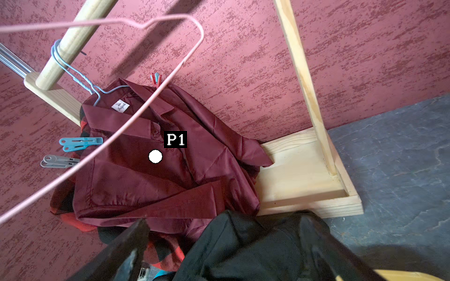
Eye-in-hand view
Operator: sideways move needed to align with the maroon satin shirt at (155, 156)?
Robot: 6 inches to the left
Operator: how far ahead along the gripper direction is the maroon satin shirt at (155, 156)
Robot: 10 inches
